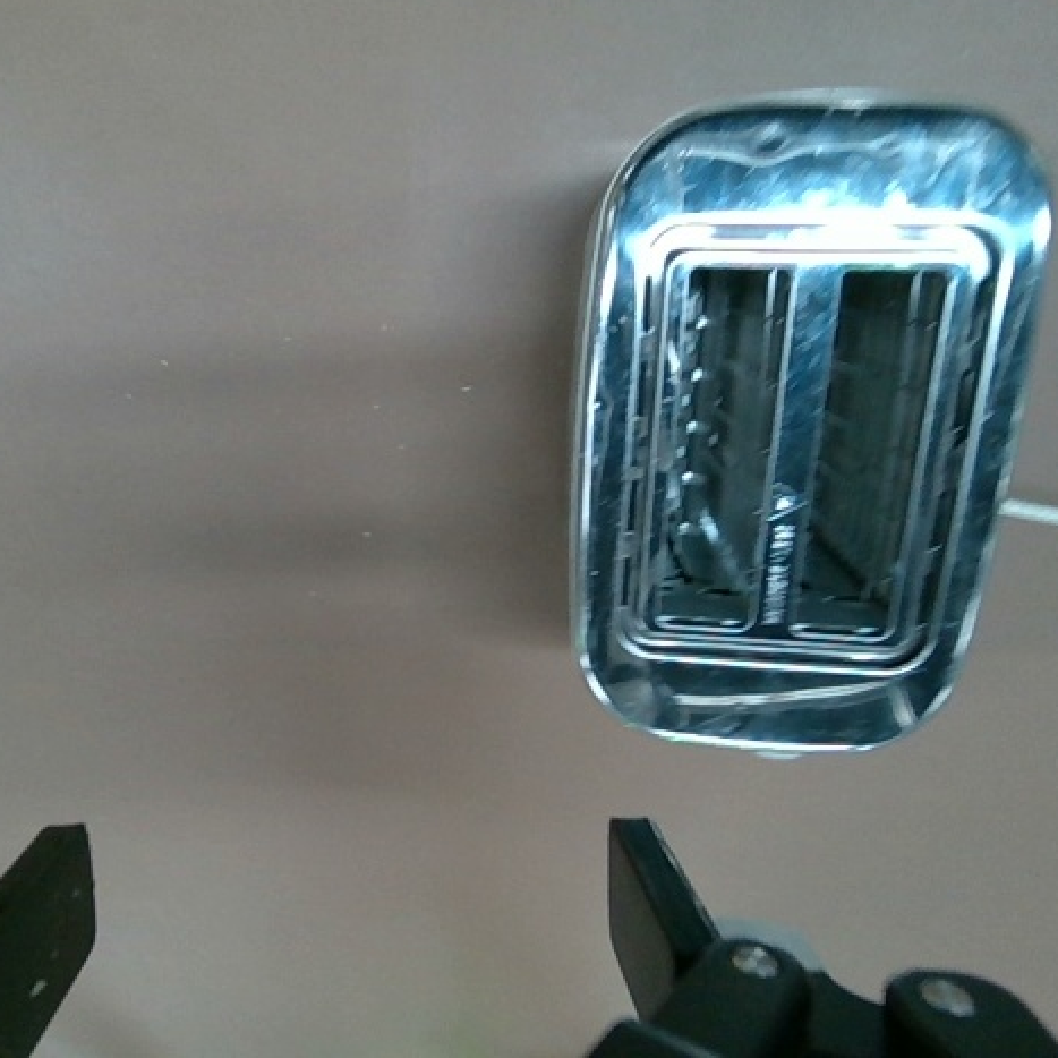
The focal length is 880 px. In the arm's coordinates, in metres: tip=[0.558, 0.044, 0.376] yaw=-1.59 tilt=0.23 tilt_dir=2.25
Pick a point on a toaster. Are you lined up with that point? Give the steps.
Toaster: pixel (812, 424)
Where the gripper would land: (496, 454)
Gap right in the image ≈ 0.128 m
Gap up in the image ≈ 0.048 m
Image right, in the arm's axes = (cos(yaw), sin(yaw)) = (cos(-1.59), sin(-1.59)) = (-0.019, -1.000)
Image up, in the arm's axes = (-sin(yaw), cos(yaw)) = (1.000, -0.019)
Move = gap right × image right + gap up × image up = 0.128 × (-0.019, -1.000) + 0.048 × (1.000, -0.019) = (0.046, -0.129) m
Target = tip + move = (0.558, 0.044) + (0.046, -0.129) = (0.604, -0.085) m
Length of the move = √(0.046² + (-0.129)²) = 0.137 m
Lined up (within 0.02 m)? 0.137 ≥ 0.02, so no
